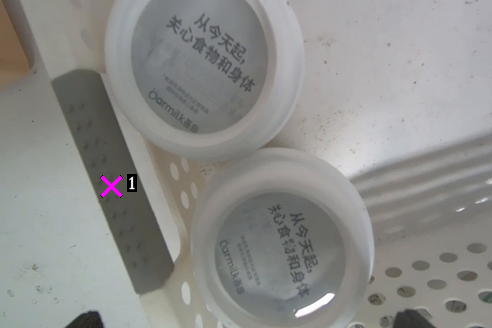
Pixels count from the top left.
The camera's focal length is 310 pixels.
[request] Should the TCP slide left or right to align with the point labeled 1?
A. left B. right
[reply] A
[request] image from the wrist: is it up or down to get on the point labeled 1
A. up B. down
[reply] A
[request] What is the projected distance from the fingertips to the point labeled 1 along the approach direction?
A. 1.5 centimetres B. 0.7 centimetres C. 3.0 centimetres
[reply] C
